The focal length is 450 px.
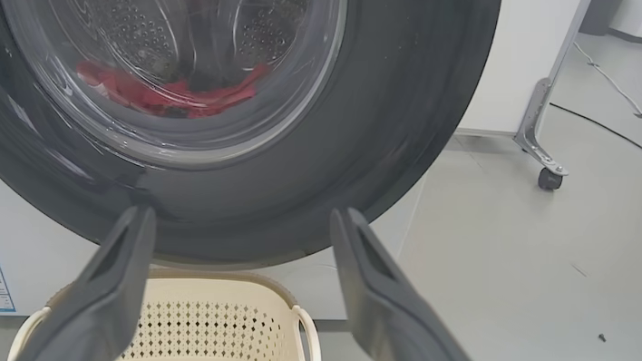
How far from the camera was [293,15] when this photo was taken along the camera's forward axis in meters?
0.401

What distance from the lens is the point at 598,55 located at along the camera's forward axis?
2.167m

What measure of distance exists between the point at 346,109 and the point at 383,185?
0.079 metres

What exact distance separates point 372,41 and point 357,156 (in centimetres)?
10.1

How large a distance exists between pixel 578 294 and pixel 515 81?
1.597ft

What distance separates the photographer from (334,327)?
623mm

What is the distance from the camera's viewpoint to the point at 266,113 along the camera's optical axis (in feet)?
1.407

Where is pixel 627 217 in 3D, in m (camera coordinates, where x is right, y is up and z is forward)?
(0.629, -0.074, 1.022)

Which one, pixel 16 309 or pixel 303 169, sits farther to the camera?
pixel 16 309

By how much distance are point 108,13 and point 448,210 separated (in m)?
0.728

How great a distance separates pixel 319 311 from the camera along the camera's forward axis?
586 millimetres

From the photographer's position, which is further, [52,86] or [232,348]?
[232,348]

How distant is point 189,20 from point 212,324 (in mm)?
335

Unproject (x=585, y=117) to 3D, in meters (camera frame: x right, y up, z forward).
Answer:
(0.801, 0.195, 1.477)

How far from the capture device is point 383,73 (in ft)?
1.244

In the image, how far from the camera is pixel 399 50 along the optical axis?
36.9cm

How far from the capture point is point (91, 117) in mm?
394

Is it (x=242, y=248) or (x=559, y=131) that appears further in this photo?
(x=559, y=131)

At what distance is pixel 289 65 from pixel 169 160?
0.478 ft

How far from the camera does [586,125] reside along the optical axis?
1.429m

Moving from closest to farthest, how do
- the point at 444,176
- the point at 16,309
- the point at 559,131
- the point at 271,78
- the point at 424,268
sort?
the point at 271,78 → the point at 16,309 → the point at 424,268 → the point at 444,176 → the point at 559,131

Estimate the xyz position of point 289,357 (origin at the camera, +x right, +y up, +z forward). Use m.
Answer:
(-0.033, -0.182, 0.474)

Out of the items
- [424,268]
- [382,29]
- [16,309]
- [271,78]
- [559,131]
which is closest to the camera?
[382,29]
